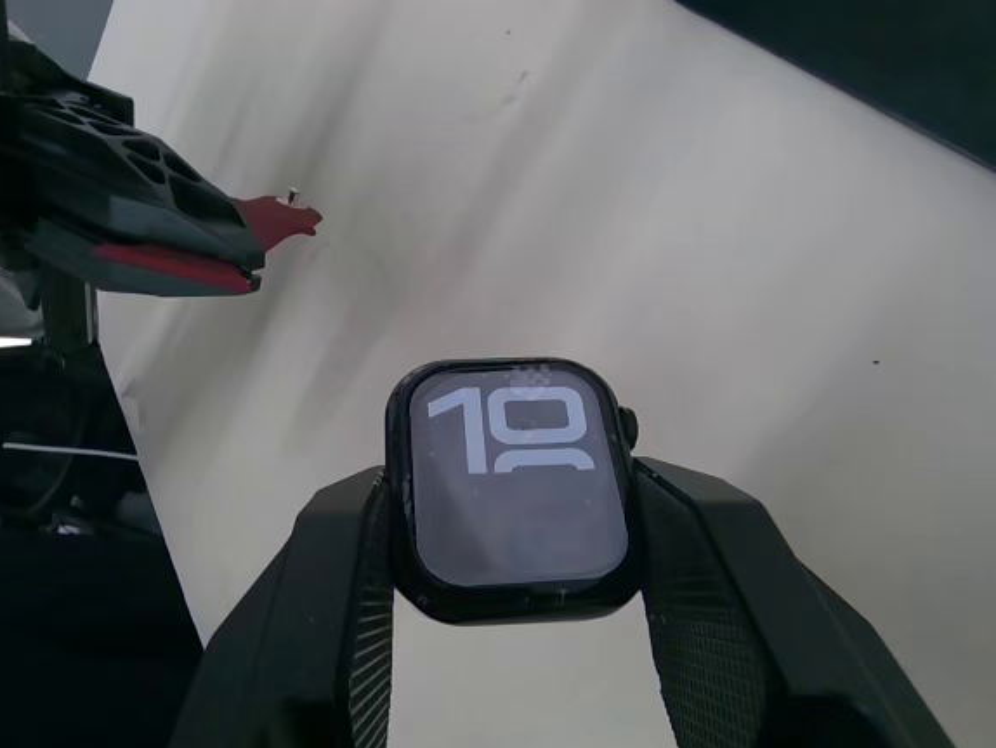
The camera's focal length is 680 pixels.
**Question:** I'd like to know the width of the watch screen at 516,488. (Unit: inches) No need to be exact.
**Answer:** Just about 1 inch.

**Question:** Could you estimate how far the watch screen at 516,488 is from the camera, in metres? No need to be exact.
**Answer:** Around 0.09 metres.

